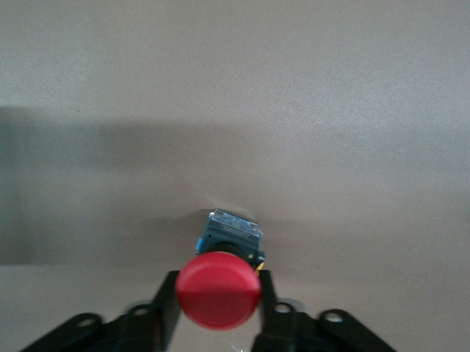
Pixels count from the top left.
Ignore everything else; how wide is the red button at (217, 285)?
Approximately 0.038 metres
